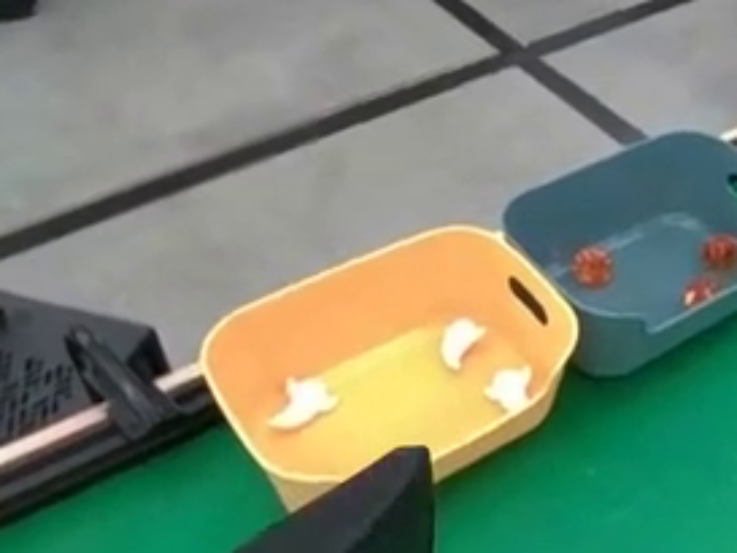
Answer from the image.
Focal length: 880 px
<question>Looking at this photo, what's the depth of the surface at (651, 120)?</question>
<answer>About 1946 millimetres.</answer>
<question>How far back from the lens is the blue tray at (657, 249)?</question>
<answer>Looks like 498 millimetres.</answer>
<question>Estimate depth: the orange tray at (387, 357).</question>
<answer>455 millimetres from the camera.</answer>
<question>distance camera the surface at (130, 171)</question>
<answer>1983 millimetres from the camera.</answer>
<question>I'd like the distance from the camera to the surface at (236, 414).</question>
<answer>Looks like 392 millimetres.</answer>
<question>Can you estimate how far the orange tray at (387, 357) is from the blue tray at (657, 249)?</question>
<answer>About 174 millimetres apart.</answer>
